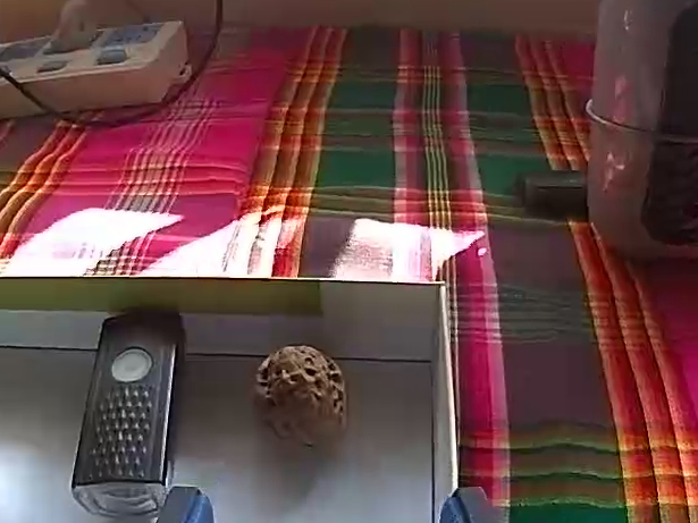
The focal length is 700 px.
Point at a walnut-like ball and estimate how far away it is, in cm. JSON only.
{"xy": [302, 403], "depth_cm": 19.1}
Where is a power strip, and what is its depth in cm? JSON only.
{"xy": [132, 65], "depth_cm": 37.2}
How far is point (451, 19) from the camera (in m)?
0.44
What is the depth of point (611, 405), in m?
0.22
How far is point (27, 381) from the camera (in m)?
0.23
